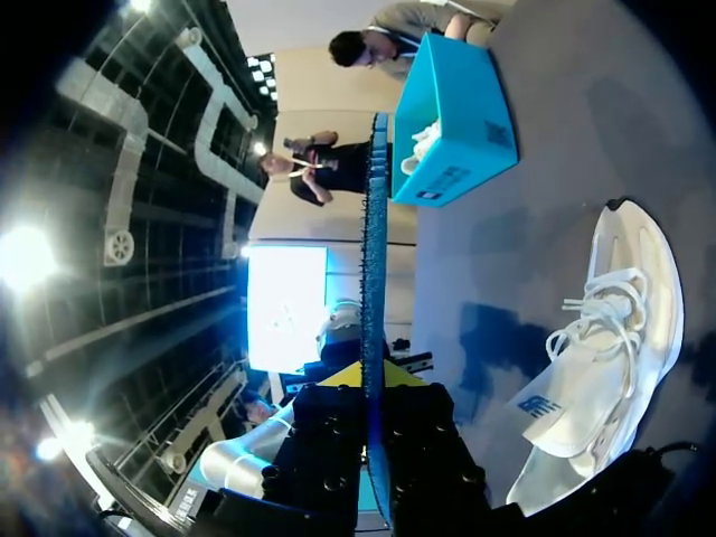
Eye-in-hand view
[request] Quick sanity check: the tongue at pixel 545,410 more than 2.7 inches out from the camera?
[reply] Yes
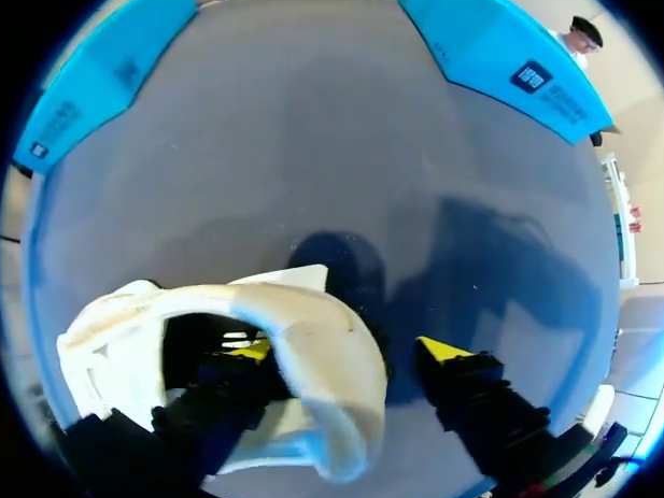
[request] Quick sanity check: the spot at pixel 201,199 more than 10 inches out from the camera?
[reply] No
